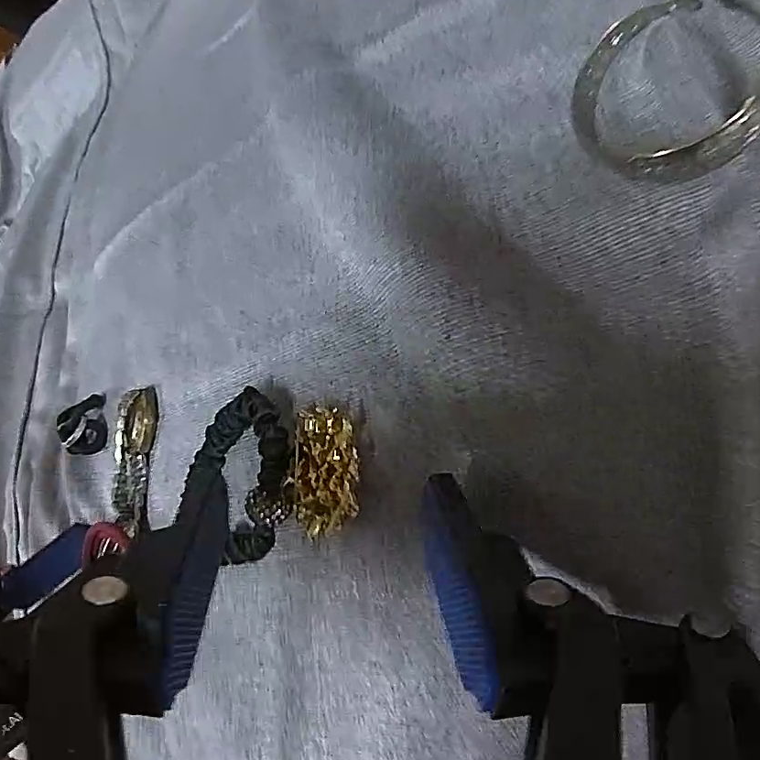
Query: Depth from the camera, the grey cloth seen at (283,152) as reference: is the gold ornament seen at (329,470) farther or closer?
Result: closer
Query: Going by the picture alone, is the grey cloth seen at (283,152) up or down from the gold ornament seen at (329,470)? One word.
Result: up
